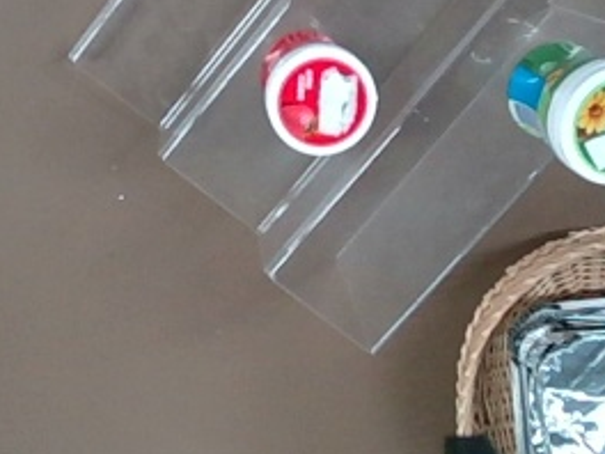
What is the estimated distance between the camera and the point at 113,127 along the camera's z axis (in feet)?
1.928

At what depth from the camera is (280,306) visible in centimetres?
64.4

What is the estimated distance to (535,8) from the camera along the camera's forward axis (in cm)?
53.9

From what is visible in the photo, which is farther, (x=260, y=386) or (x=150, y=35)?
(x=260, y=386)

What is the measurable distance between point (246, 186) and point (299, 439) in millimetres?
201

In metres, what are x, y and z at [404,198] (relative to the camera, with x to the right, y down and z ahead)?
(0.066, -0.019, 0.603)

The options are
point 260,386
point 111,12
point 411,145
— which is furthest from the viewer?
point 260,386

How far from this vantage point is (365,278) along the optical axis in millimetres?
598

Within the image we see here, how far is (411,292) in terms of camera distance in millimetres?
554

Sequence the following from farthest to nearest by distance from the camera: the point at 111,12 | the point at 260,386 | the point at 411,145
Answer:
the point at 260,386 > the point at 411,145 > the point at 111,12

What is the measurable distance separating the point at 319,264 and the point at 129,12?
209 millimetres

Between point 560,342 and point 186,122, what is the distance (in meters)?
0.279

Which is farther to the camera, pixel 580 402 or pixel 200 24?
pixel 580 402

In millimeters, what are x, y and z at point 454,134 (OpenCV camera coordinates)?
(99, -61, 599)

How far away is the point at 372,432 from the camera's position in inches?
27.04

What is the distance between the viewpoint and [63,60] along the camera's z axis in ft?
1.865

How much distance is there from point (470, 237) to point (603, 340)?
0.432ft

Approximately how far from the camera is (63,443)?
0.663 meters

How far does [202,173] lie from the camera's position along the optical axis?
595 mm

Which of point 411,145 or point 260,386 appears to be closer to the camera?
point 411,145

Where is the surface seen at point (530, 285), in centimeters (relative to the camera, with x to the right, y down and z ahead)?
(15.1, 3.8, 62.3)

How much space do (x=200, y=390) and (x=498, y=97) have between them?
0.292 meters

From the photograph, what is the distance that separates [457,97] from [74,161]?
0.837 feet
